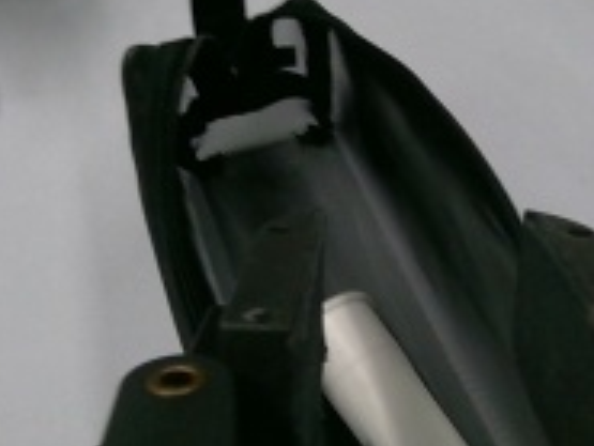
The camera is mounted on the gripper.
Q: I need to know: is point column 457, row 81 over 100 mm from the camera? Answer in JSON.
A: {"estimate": true}
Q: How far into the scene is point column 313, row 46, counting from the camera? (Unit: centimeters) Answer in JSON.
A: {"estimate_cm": 22.4}
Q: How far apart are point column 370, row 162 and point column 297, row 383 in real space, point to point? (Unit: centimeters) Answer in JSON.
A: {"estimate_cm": 17.4}
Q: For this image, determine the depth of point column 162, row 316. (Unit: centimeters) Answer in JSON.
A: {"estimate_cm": 22.7}
